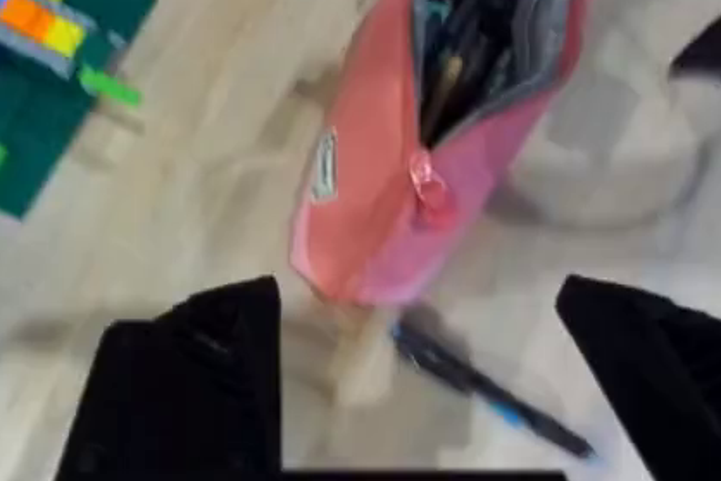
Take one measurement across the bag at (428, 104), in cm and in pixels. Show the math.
Real size ≈ 9.9 cm
Edge pixels: (347, 57), (515, 156)
Size in the image = √((515 − 347)² + (156 − 57)²) = 195 px
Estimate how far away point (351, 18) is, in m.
0.398
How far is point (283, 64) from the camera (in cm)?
38.7
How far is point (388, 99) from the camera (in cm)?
29.0
